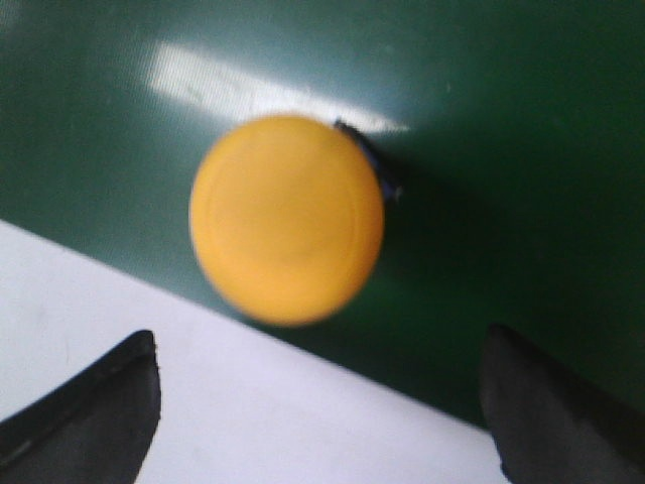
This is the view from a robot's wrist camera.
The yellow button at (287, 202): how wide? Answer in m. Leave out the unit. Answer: 0.041
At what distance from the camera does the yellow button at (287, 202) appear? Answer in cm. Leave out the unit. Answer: 10.1
